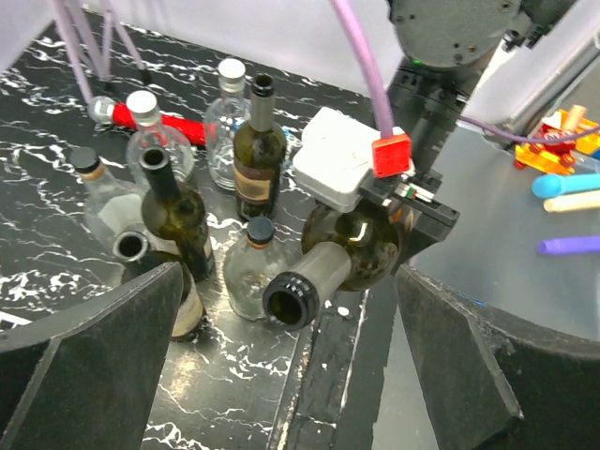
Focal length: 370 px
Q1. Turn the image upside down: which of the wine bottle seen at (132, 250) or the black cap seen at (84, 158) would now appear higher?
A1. the wine bottle

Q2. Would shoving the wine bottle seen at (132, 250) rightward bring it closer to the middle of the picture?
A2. yes

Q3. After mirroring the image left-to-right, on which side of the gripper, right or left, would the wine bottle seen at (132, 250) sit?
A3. right

